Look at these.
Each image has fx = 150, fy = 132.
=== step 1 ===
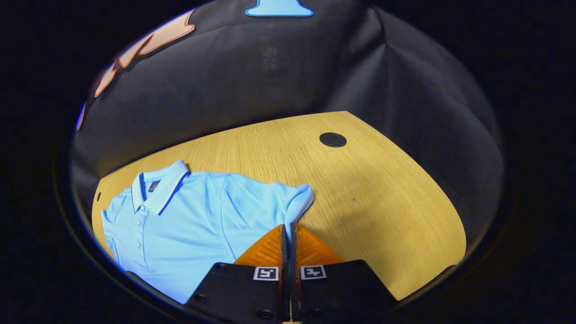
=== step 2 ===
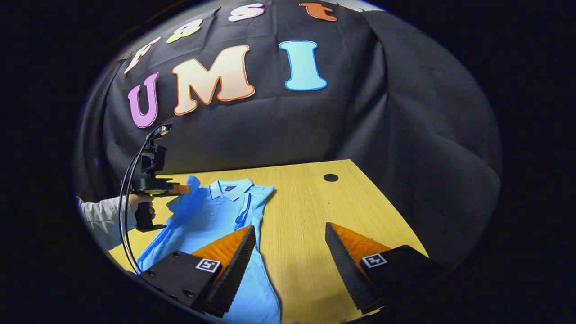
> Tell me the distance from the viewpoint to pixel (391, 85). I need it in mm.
Roughly 481 mm.
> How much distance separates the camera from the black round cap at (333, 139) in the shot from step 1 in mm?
Maybe 267 mm.
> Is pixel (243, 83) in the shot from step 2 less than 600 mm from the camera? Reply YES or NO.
YES
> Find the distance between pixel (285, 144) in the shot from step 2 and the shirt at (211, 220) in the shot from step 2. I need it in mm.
The distance is about 429 mm.
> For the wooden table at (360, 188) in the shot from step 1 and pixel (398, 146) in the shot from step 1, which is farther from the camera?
Pixel (398, 146) in the shot from step 1 is deeper.
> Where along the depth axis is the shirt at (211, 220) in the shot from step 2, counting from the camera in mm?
Maybe 340 mm.
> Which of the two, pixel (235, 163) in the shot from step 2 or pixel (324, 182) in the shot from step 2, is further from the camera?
Pixel (235, 163) in the shot from step 2, it's more distant.
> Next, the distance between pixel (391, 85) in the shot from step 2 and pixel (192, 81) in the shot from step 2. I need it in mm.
Approximately 932 mm.
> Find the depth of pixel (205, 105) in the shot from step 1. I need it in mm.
Depth: 265 mm.
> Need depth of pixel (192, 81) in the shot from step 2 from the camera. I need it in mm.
The depth is 383 mm.
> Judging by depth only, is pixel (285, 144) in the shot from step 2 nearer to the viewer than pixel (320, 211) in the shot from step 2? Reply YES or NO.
NO
